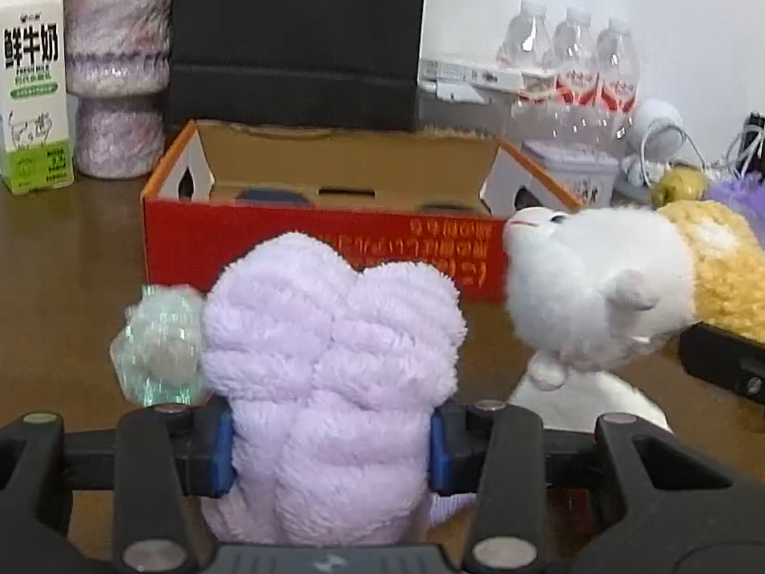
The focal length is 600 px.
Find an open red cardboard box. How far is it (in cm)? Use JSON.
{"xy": [326, 212], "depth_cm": 39.3}
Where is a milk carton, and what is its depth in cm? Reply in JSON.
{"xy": [30, 83], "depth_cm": 54.0}
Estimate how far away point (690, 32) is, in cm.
69.1
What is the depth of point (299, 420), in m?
0.11
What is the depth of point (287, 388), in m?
0.11
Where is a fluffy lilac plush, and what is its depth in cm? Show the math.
Location: (330, 365)
Edge pixels: (210, 386), (449, 397)
Apparent size = √((449 − 210)² + (397 − 386)²) = 239 px
True size ≈ 4.9 cm
Depth = focal length × true size ÷ apparent size = 600 × 4.9 ÷ 239 = 12.3 cm
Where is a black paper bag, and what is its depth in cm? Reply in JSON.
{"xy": [302, 4], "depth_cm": 57.0}
